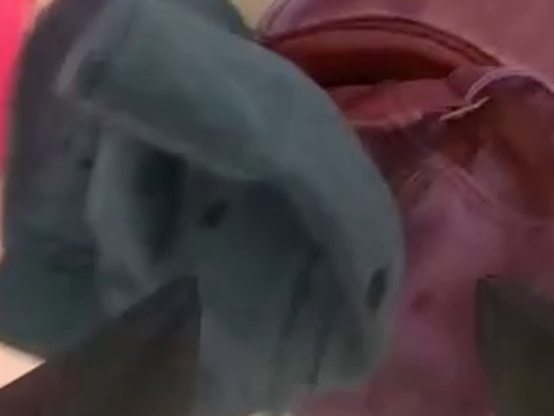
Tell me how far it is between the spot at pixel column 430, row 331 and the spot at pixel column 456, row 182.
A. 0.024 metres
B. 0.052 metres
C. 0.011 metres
B
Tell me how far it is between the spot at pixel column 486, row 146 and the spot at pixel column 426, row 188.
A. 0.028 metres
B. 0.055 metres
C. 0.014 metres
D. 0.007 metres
A
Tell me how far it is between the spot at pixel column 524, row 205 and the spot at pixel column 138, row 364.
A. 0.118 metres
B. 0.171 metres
B
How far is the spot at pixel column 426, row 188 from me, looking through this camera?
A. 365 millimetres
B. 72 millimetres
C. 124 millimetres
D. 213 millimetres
D
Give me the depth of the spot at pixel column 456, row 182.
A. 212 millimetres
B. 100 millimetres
A
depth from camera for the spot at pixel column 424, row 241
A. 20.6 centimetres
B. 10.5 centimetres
A
